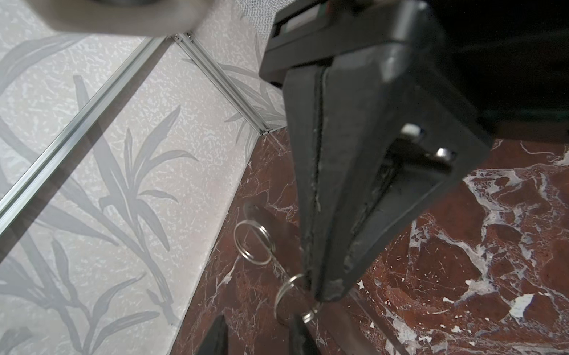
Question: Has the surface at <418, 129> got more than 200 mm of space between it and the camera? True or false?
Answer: False.

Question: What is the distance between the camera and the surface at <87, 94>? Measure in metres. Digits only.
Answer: 0.484

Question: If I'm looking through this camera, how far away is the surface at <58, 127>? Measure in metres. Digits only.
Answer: 0.437

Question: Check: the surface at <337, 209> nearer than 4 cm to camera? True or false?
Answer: False.

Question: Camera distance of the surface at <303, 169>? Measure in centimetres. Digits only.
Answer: 9.0

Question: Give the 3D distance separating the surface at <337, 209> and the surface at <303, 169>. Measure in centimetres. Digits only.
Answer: 2.0

